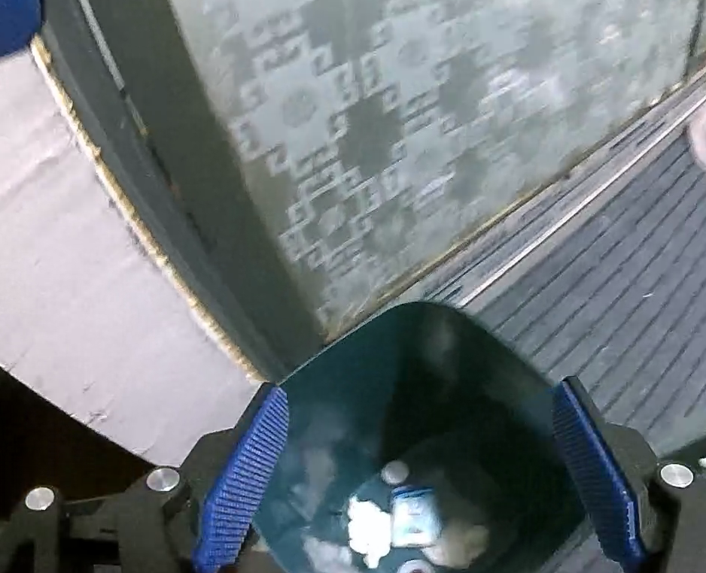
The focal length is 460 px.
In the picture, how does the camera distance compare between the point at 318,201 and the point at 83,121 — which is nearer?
the point at 83,121

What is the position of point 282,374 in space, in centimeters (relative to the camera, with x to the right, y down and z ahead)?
(-7.5, 9.2, 47.9)

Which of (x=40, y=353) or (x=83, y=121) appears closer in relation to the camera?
(x=83, y=121)

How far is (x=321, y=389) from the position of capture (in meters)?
0.374

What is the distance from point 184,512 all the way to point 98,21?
0.245 m

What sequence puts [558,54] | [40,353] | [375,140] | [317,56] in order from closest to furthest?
[40,353] → [317,56] → [375,140] → [558,54]

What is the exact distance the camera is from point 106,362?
30.0 cm

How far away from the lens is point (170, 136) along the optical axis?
0.884 feet

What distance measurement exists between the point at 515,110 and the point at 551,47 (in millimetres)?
87

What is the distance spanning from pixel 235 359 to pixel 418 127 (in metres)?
0.265

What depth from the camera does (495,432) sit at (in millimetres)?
422

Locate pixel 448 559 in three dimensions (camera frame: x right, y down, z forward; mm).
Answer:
(99, 318, 460)

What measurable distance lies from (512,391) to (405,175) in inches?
8.88

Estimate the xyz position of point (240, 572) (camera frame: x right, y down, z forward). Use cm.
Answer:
(-15.2, 35.6, 48.6)

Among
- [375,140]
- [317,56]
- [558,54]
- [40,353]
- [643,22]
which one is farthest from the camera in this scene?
[643,22]

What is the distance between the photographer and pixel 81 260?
0.247m

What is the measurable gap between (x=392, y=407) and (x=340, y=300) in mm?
126

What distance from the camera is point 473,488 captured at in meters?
0.506

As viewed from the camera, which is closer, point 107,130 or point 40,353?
point 107,130

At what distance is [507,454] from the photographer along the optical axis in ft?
1.410

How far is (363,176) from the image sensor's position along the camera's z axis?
1.328 ft

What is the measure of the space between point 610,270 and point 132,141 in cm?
68.4

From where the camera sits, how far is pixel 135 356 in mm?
316
